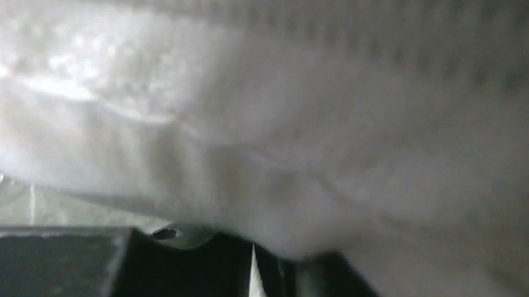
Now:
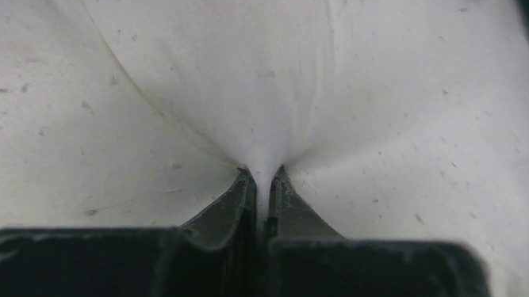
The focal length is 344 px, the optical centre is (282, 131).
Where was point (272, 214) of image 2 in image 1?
on the gripper
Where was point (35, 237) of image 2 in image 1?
on the gripper
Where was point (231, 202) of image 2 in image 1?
on the gripper
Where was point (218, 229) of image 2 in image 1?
on the gripper
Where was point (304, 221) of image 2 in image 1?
on the gripper
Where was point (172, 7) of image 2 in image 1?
out of view
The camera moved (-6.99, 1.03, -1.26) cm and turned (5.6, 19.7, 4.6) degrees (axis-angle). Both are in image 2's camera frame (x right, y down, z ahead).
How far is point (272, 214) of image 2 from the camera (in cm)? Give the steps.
Match in image 1: it moves with the camera, so can't triangulate
Depth by eye ≈ 9.4 cm
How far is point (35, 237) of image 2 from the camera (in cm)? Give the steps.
Match in image 1: it moves with the camera, so can't triangulate
Depth by eye ≈ 3.4 cm
